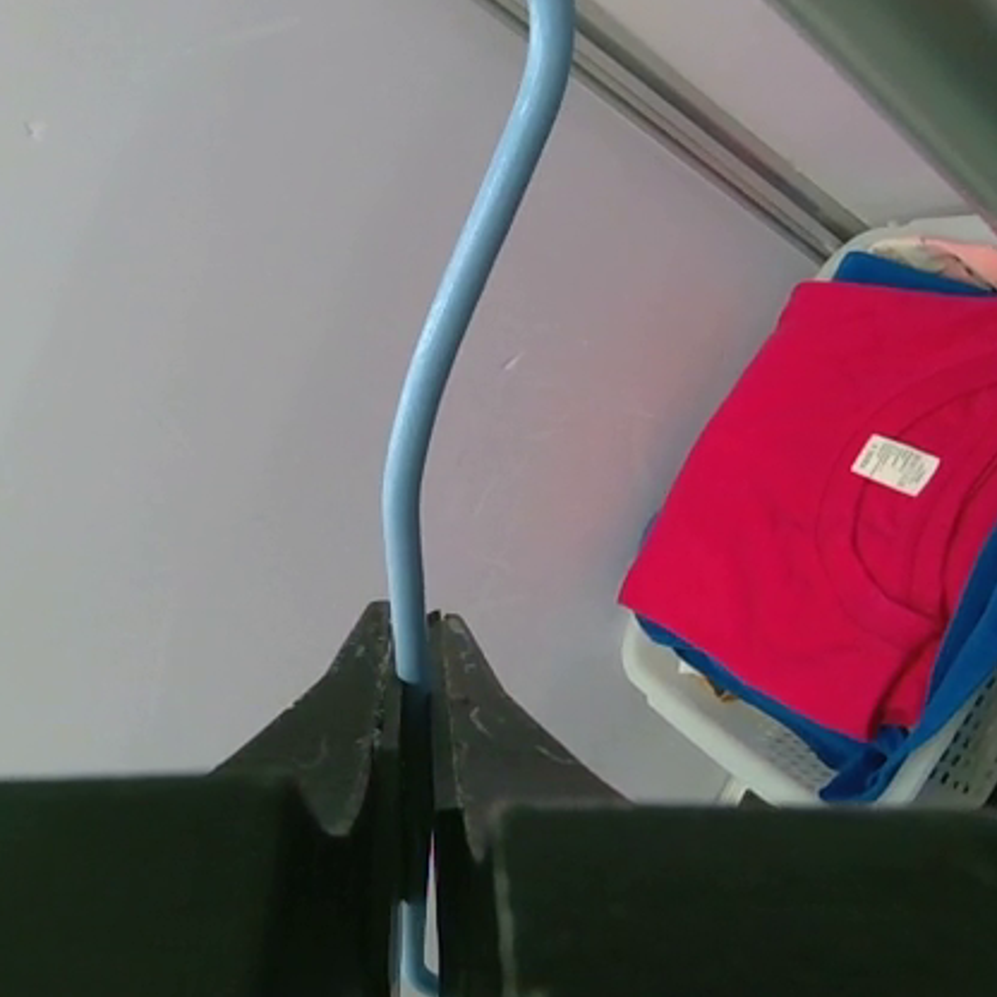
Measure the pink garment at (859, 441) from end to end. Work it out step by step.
Physical size ~ 25.3 cm
Opposite edges: (755, 689), (922, 294)
Apparent size = sqrt((922 - 755)**2 + (689 - 294)**2) = 429 px
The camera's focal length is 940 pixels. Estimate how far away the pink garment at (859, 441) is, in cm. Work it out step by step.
Distance from the camera = focal length * physical size / apparent size = 940 * 25.3 / 429 = 55.4 cm
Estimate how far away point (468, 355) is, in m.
0.60
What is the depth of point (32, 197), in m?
0.50
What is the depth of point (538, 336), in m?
0.61
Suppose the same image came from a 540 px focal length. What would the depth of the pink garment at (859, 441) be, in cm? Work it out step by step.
Distance from the camera = focal length * physical size / apparent size = 540 * 25.3 / 429 = 31.8 cm
